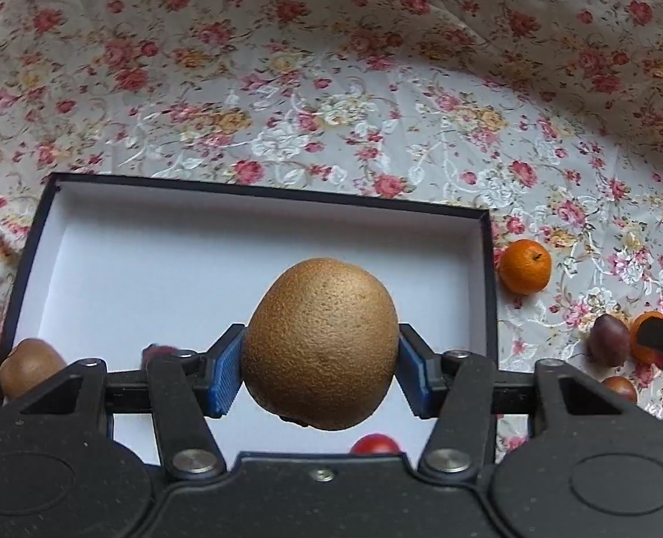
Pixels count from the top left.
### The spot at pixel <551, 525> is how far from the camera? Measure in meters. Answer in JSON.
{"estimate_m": 0.046}

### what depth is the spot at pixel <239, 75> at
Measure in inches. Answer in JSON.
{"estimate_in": 14.8}

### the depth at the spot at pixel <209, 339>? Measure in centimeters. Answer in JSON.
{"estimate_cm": 28.1}

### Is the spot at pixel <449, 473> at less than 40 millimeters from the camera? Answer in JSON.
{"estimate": false}

